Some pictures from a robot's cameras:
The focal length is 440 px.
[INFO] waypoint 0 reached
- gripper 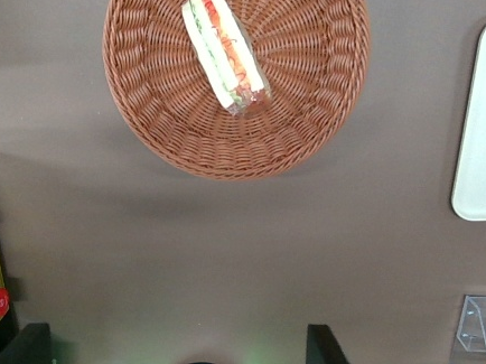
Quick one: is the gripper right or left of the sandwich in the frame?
left
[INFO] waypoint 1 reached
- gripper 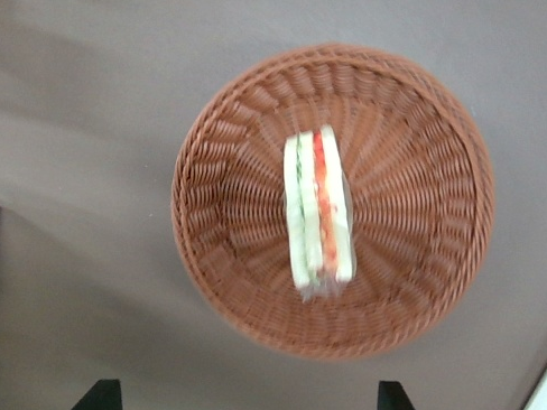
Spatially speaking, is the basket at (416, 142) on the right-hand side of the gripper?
yes
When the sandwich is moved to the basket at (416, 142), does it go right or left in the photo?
right
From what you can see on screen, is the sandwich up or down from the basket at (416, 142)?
down
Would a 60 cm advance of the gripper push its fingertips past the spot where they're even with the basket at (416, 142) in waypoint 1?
yes
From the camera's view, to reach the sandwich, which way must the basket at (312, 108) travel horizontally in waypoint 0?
left
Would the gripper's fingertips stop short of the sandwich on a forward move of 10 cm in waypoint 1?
yes
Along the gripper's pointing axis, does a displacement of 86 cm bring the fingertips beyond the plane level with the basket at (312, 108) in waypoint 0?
yes
